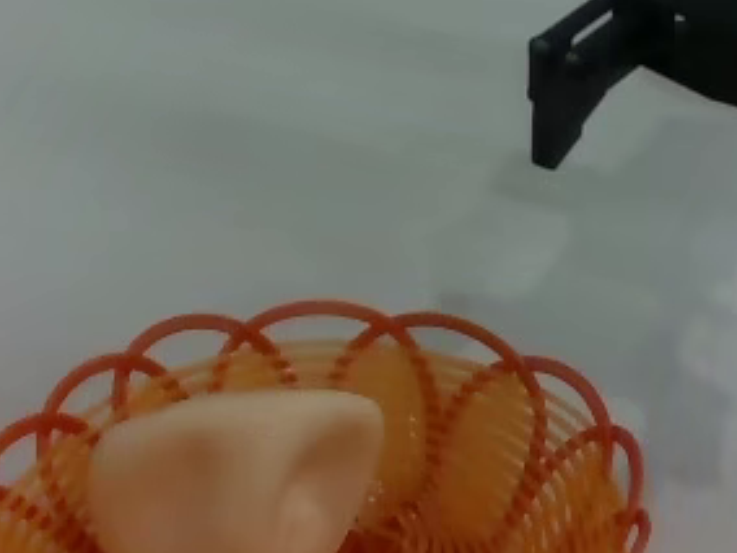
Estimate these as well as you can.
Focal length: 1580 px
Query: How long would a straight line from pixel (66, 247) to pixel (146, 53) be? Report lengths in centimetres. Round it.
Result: 18 centimetres.
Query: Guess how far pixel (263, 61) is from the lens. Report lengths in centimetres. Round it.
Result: 70 centimetres.
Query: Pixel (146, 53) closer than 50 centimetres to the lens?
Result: No.
